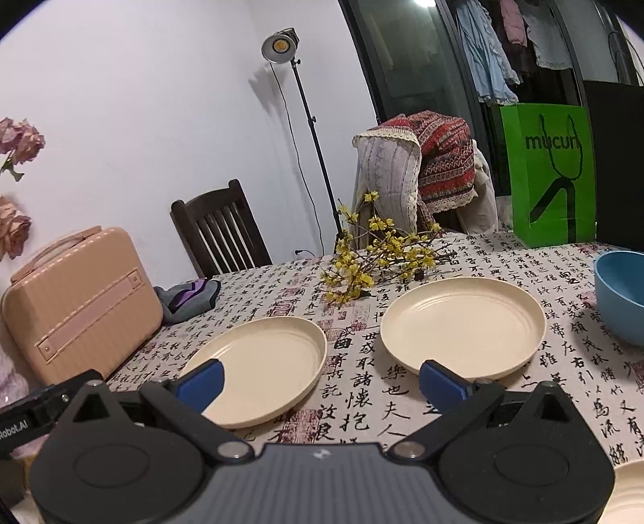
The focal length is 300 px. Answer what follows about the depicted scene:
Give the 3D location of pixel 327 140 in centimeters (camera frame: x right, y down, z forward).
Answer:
(2.0, -91.9, 168.1)

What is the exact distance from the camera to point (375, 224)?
472 mm

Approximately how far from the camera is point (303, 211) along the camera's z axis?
6.300ft

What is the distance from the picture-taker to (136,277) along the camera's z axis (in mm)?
500

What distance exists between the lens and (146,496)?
35mm

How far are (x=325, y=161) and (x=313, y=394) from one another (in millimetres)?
1683

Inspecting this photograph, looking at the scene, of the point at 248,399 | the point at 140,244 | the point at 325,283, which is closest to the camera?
the point at 248,399

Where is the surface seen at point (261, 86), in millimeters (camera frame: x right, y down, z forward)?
(-383, -1243, 1499)

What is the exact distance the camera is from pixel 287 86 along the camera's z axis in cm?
149.6

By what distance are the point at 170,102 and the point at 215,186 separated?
38.7 cm

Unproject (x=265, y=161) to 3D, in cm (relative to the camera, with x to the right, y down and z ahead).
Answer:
(-31.7, -68.6, 148.0)

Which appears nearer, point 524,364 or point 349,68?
point 524,364

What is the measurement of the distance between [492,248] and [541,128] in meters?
0.26

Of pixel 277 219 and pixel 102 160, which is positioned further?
pixel 277 219

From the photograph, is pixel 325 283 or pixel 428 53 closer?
pixel 325 283

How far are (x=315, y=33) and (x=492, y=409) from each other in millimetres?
2112

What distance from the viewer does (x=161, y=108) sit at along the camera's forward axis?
0.77 metres

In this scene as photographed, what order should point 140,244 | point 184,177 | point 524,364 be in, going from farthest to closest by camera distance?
point 184,177
point 140,244
point 524,364

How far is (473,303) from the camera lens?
1.191ft

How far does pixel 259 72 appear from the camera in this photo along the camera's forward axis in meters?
1.47

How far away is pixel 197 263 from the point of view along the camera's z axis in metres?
0.91

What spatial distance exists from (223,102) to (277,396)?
1.34 metres

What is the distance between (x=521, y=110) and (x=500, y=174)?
7.632 feet
